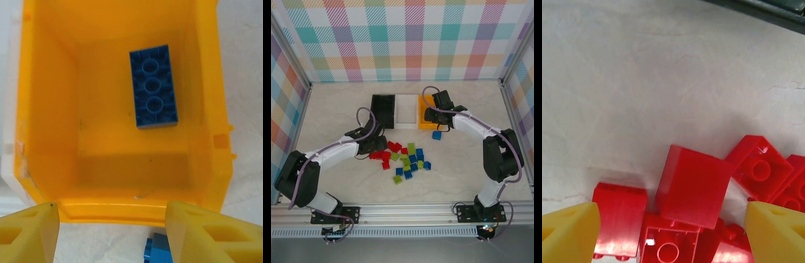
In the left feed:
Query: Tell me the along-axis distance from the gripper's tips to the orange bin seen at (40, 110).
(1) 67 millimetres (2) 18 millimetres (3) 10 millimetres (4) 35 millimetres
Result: 1
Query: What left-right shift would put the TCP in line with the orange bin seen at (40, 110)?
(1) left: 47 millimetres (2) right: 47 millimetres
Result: 1
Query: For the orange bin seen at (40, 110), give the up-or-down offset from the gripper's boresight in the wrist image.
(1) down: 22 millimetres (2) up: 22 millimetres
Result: 2
